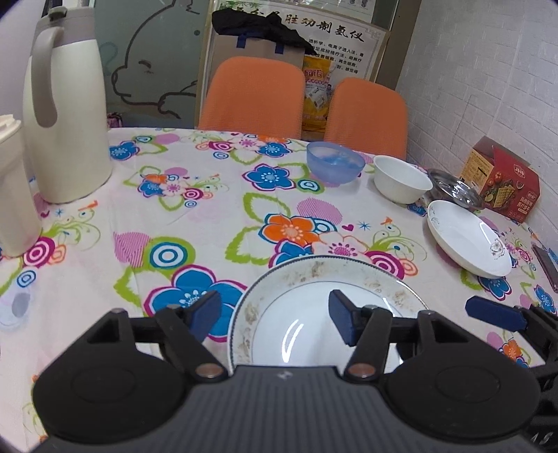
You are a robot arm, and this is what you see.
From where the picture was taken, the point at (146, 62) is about 42 inches away.
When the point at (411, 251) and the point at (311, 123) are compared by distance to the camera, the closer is the point at (411, 251).
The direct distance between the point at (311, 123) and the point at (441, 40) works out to 33 inches.
